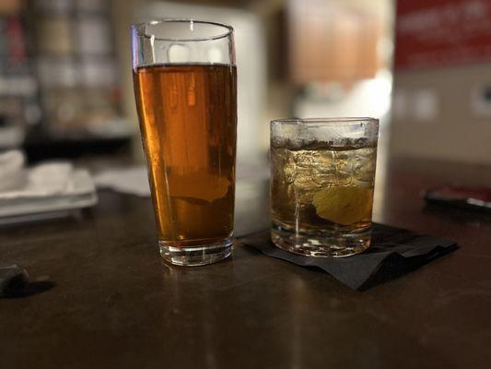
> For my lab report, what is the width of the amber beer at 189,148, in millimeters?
Around 69 millimeters across.
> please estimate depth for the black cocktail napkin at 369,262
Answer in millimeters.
Its depth is about 453 millimeters.
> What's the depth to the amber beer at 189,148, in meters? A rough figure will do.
The amber beer at 189,148 sits about 0.49 meters away.
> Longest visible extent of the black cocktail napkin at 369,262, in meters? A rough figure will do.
I make the black cocktail napkin at 369,262 about 0.16 meters.
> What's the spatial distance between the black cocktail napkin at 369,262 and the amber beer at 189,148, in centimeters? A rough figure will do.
I'd say 16 centimeters.
